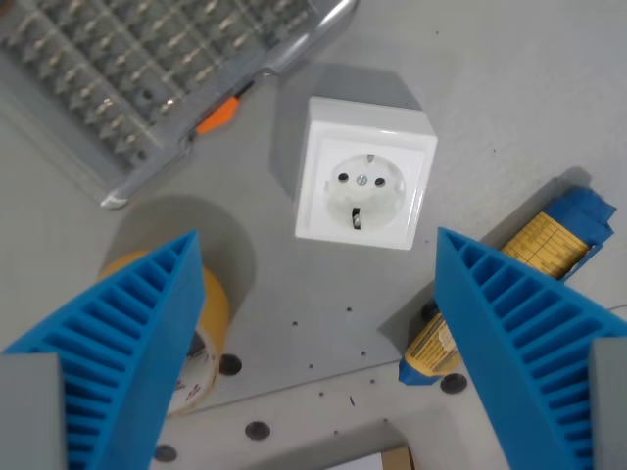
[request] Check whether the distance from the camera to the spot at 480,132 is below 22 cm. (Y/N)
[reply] N
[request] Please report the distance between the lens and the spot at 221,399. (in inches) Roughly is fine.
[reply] 16 in
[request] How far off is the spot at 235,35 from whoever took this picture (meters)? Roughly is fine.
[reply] 0.29 m
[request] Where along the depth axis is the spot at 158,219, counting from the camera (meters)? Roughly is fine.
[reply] 0.35 m
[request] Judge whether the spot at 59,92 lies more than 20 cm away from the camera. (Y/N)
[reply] Y
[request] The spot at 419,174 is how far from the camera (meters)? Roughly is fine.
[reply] 0.28 m
